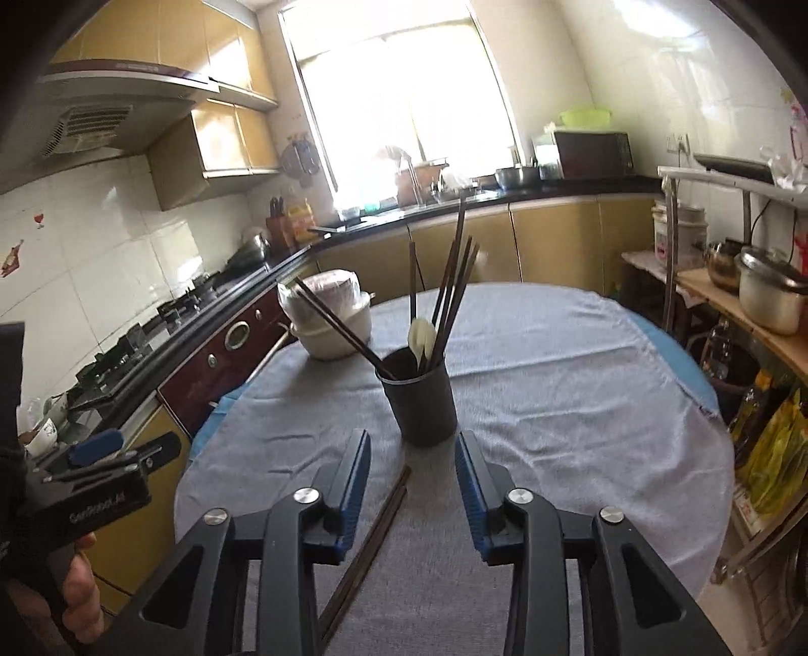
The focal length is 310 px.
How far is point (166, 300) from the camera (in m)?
1.00
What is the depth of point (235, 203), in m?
1.49
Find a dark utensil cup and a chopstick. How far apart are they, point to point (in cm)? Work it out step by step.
Dark utensil cup: pixel (422, 401), depth ≈ 33.6 cm
Chopstick: pixel (360, 347), depth ≈ 34.3 cm
Gap in the image plane ≈ 9.1 cm
Depth gap = 34.3 - 33.6 = 0.7 cm
Total distance = sqrt(gap in the image plane^2 + depth gap^2) = sqrt(9.1^2 + 0.7^2) = 9.1 cm
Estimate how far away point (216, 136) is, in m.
0.92
